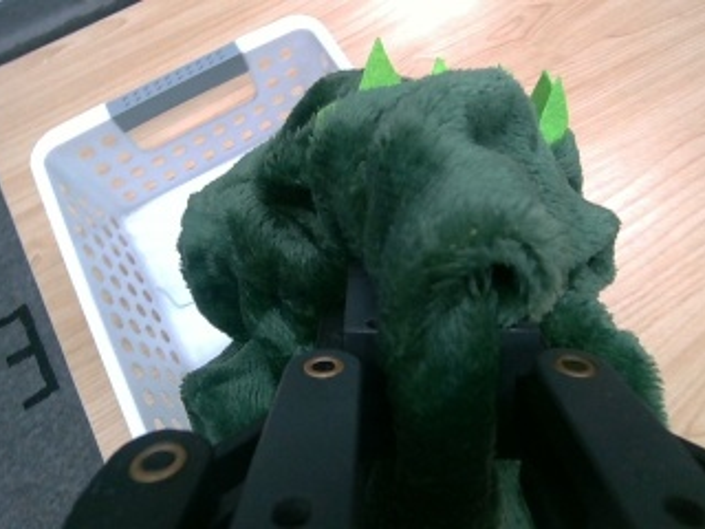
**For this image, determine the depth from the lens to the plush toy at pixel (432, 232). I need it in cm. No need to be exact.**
7

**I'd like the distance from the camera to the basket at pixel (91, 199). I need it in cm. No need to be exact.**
29

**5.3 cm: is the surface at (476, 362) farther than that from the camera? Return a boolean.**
True

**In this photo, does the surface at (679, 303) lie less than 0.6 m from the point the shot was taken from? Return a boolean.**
True

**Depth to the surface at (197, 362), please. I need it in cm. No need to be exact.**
29

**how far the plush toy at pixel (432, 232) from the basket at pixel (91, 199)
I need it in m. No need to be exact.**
0.27

